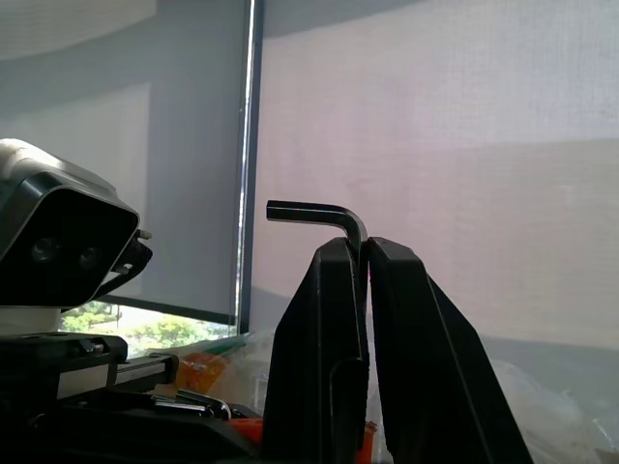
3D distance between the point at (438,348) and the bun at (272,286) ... Bun not visible.
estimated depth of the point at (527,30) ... 60 cm.
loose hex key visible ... YES.
